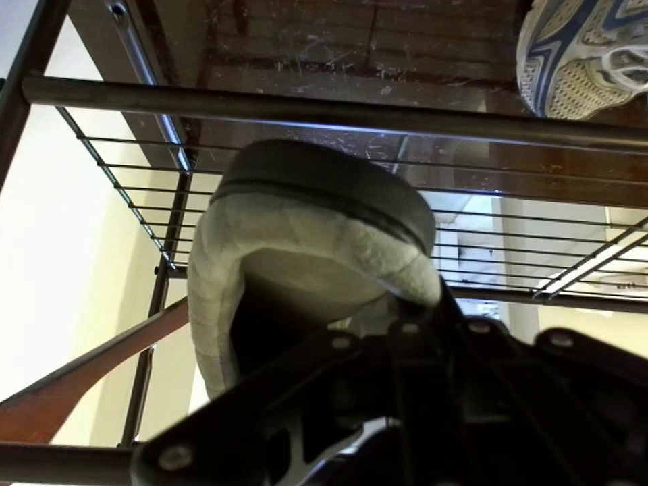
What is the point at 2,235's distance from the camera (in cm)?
75.1

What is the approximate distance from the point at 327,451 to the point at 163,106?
7.91 inches

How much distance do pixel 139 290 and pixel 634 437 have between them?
1.323 m

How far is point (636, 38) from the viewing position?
296 millimetres

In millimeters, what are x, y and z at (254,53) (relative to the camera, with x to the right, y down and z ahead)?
(-60, -162, 425)

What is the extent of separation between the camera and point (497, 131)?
256mm

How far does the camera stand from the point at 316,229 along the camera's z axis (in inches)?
5.04

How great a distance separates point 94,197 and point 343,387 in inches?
41.93

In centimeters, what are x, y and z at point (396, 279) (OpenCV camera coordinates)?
(2.0, 1.0, 13.7)

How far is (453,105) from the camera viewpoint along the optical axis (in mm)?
465

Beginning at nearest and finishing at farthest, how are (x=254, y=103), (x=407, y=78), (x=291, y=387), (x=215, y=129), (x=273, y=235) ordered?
1. (x=291, y=387)
2. (x=273, y=235)
3. (x=254, y=103)
4. (x=407, y=78)
5. (x=215, y=129)

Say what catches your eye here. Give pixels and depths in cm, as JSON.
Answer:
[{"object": "slipper", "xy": [300, 219], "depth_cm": 12.8}]

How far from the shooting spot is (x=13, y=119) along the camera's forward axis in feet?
0.814

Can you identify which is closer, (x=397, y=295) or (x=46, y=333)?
(x=397, y=295)

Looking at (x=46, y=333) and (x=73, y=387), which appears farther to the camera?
(x=46, y=333)

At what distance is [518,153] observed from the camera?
52.3 centimetres

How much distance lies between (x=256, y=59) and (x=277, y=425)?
391 millimetres

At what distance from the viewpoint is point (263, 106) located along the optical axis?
0.253 meters
